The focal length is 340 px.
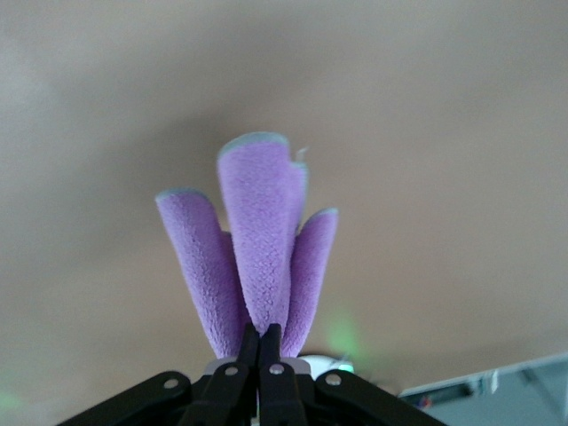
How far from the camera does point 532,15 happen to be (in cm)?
37.6

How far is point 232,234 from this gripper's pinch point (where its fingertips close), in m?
0.05

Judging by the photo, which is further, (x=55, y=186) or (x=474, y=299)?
(x=474, y=299)

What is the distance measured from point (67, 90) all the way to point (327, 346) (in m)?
0.61

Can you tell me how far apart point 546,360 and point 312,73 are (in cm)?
81.5

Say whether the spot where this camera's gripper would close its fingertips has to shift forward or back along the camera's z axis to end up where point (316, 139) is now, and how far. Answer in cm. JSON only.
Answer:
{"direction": "forward", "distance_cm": 28.4}

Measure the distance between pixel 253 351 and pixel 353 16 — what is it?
0.37 meters

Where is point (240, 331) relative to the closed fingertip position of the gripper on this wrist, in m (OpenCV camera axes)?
(-0.011, -0.003, 0.001)

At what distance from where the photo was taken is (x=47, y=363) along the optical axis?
2.255 feet

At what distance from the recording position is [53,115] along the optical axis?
1.371 ft

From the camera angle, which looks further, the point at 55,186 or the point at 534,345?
the point at 534,345

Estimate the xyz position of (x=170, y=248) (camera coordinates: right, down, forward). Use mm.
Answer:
(-180, 54, 535)

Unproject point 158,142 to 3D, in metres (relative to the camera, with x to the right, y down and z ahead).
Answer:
(-0.165, -0.093, 0.441)

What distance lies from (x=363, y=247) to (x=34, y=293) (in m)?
0.56

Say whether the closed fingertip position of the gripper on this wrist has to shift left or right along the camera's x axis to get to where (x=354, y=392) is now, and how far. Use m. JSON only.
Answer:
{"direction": "right", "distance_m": 0.031}

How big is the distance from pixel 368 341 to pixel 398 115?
1.513ft

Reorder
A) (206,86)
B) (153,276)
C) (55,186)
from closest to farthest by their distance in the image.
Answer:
1. (206,86)
2. (55,186)
3. (153,276)

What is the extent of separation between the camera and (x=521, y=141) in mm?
459

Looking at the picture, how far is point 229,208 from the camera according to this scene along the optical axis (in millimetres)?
172

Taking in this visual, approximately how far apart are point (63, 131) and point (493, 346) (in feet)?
2.83

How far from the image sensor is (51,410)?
78.7cm

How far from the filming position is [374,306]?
63.3cm

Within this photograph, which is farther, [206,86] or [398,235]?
[398,235]

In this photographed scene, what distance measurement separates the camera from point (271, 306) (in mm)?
154

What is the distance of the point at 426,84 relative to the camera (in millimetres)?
414

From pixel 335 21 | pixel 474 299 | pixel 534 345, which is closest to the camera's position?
pixel 335 21

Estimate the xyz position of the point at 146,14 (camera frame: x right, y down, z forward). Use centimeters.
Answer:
(-14.8, -21.3, 36.2)
